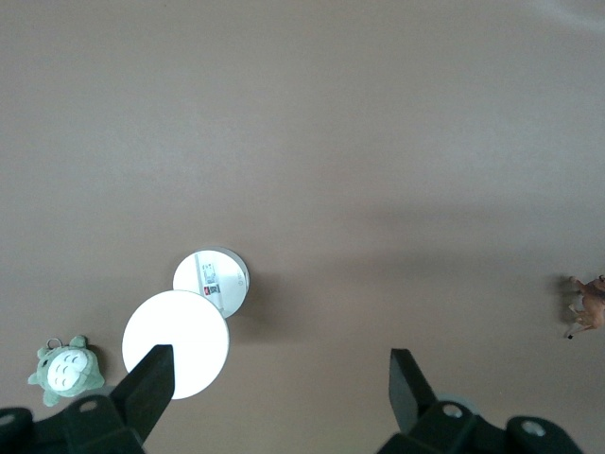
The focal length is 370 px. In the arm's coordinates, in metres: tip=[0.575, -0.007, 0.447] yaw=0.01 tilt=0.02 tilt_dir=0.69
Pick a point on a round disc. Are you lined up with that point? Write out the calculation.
Round disc: at (180, 319)
Where the gripper would land: (295, 248)
Error right in the image ≈ -0.128 m
Error up in the image ≈ -0.052 m
Image right, in the arm's axes = (cos(yaw), sin(yaw)) = (cos(0.01), sin(0.01)) = (1.000, 0.010)
Image up, in the arm's axes = (-sin(yaw), cos(yaw)) = (-0.010, 1.000)
Move = error right * image right + error up * image up = -0.128 * (1.000, 0.010) + (-0.052) * (-0.010, 1.000) = (-0.127, -0.053) m
Target = tip + move = (0.575, -0.007) + (-0.127, -0.053) = (0.448, -0.060) m
Distance to move = sqrt((-0.127)^2 + (-0.053)^2) = 0.138 m
Lined up (within 0.02 m)? 0.138 >= 0.02, so no
